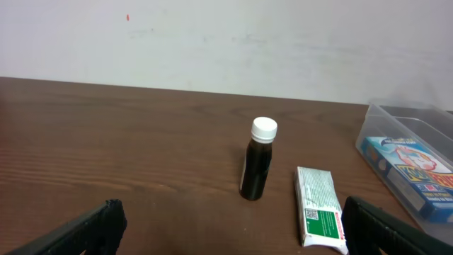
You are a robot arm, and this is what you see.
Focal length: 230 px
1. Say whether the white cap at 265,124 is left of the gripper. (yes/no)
No.
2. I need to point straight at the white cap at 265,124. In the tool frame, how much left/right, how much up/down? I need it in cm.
4.3 right, 4.3 down
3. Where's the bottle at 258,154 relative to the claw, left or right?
right
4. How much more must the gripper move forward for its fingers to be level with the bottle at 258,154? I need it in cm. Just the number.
16.7
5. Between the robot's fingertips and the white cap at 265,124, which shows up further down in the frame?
The robot's fingertips.
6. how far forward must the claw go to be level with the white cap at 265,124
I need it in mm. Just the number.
175
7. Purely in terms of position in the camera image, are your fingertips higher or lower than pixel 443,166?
Lower.
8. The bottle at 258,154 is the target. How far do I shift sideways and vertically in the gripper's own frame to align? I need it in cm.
3.7 right, 8.0 down
